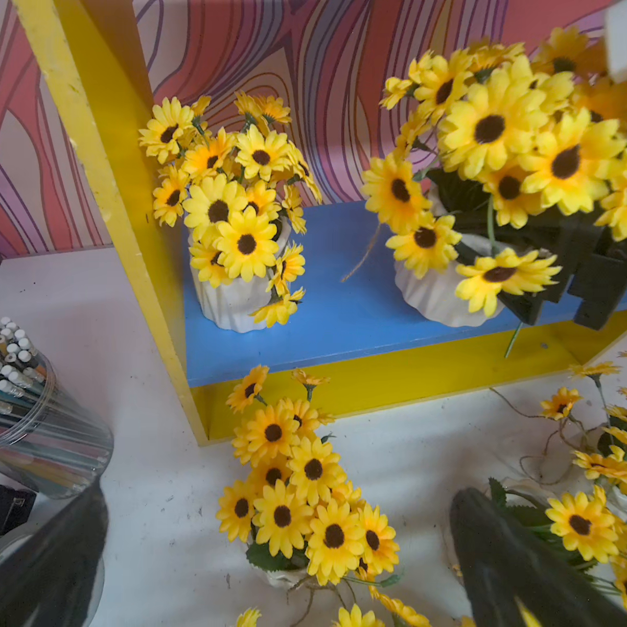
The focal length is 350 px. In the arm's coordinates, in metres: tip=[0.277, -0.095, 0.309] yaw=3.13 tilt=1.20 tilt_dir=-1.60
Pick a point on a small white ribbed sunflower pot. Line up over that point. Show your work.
Small white ribbed sunflower pot: pixel (230, 303)
Spot straight below the gripper: (262, 603)
Error right in the image ≈ -0.033 m
Error up in the image ≈ 0.172 m
Image right, in the arm's axes = (cos(yaw), sin(yaw)) = (cos(3.13), sin(3.13)) = (-1.000, 0.012)
Image up, in the arm's axes = (-sin(yaw), cos(yaw)) = (-0.012, -1.000)
Move = error right * image right + error up * image up = -0.033 * (-1.000, 0.012) + 0.172 * (-0.012, -1.000) = (0.031, -0.172) m
Goal = tip + move = (0.277, -0.095) + (0.031, -0.172) = (0.308, -0.267) m
Length of the move = sqrt(0.031^2 + (-0.172)^2) = 0.175 m
Lined up to begin with (within 0.02 m)? 0.175 >= 0.02, so no
